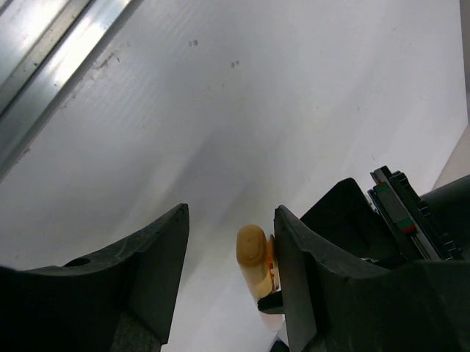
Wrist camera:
What distance along the pointing axis separates the jaws from the aluminium rail? (Use "can't see it" if it's out of view.)
8.3 cm
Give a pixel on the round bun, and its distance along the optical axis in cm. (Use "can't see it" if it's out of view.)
can't see it
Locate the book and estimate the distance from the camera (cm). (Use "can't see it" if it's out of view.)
can't see it
